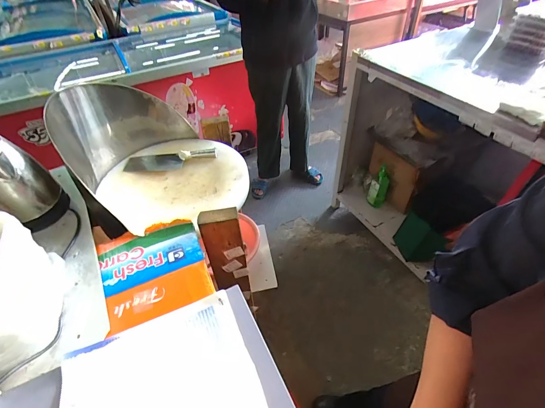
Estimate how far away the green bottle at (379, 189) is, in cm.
167.0
